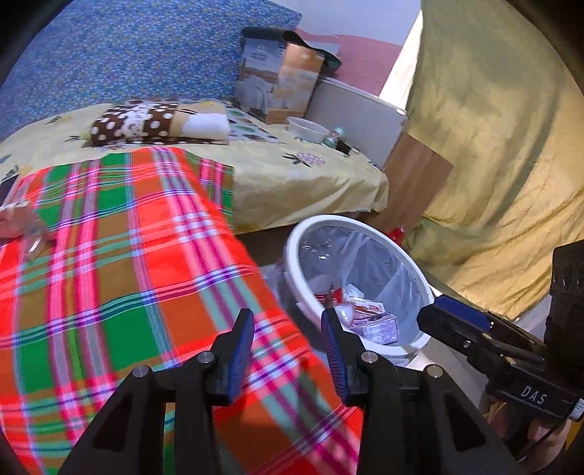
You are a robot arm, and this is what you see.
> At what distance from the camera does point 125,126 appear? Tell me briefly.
Looks like 45.1 centimeters.
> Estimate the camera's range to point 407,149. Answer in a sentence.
Point 407,149 sits about 86.6 centimeters away.
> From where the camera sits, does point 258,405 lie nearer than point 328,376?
yes
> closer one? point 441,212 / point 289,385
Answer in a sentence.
It's point 289,385.
